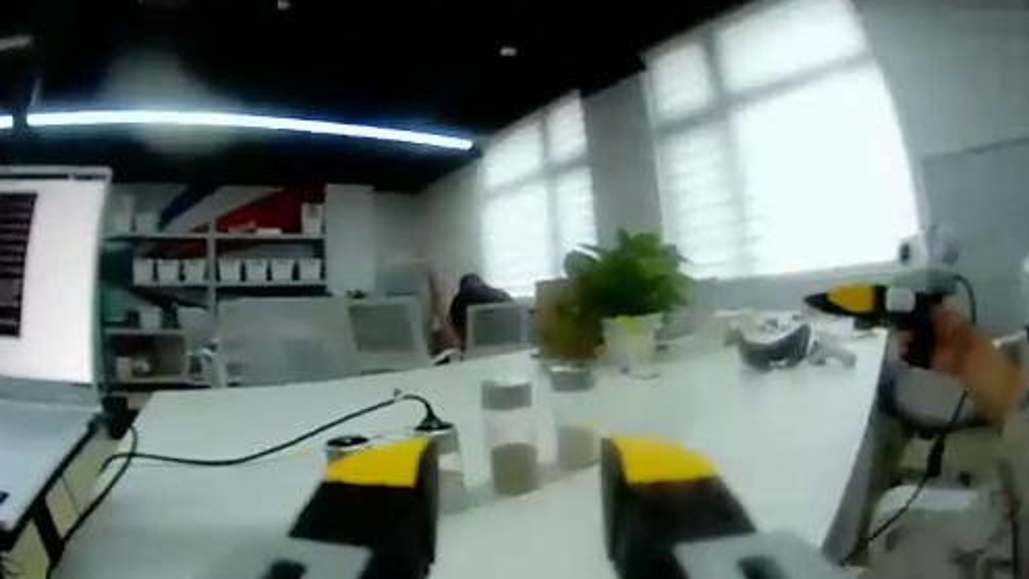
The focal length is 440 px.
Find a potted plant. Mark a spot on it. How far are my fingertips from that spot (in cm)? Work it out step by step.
Where the fingertips would meet: pixel (513, 416), depth ≈ 12.4 cm
Potted plant: pixel (627, 285), depth ≈ 114.6 cm
Ahead = object depth − fingertip depth = 114.6 − 12.4 = 102.2 cm
Right of the fingertips ≈ 28.7 cm
Down from the fingertips ≈ 4.7 cm
Total distance = √(ahead² + right² + down²) = √(102.2² + 28.7² + 4.7²) = 106.3 cm
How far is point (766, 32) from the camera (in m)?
2.22
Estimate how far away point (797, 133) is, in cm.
214.3
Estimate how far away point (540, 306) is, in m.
1.35
